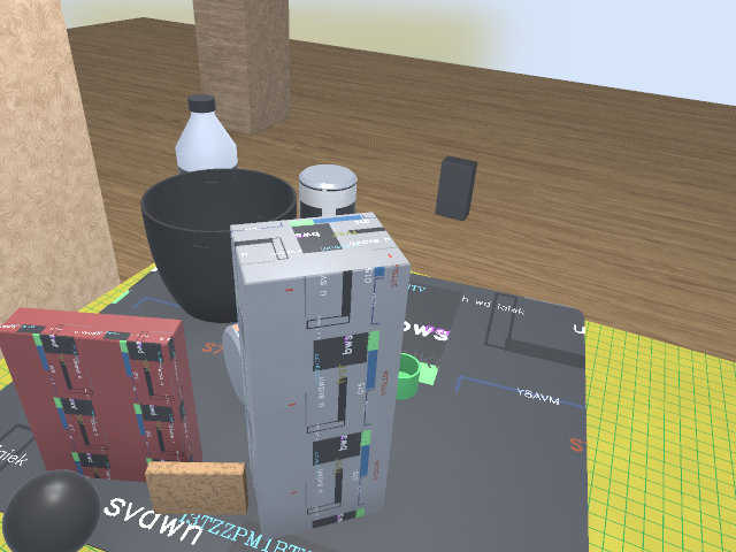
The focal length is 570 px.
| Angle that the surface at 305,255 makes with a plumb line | 90 deg |
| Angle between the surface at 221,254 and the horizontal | 88 deg |
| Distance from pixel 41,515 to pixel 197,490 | 9.4 centimeters |
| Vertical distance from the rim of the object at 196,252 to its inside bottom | 11.5 centimeters |
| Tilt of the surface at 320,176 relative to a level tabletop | 1 deg |
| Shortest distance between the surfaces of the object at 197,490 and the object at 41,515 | 3.1 centimeters |
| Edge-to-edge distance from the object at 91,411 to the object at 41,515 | 2.2 centimeters |
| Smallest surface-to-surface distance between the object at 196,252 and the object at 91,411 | 15.2 centimeters |
